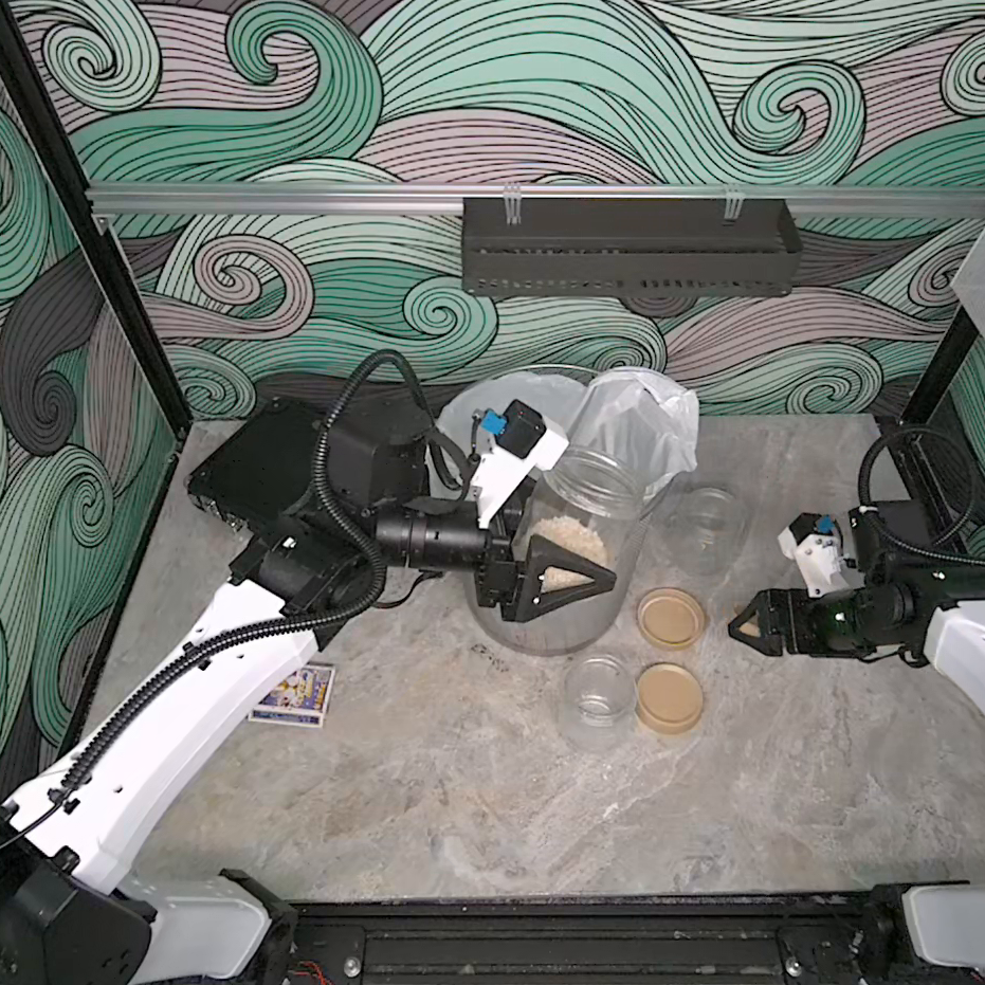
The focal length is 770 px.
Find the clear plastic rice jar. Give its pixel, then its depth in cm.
(708, 529), 99.5 cm
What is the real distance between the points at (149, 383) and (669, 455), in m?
0.819
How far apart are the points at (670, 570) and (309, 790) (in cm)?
53.6
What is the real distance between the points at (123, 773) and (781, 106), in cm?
93.5
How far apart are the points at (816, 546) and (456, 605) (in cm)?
45.8
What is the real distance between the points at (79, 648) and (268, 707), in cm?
29.3
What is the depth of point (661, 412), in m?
0.863
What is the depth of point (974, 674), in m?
0.554
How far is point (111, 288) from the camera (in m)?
1.052
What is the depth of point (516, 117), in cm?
91.1
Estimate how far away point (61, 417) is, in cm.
96.0
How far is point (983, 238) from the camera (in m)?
0.947
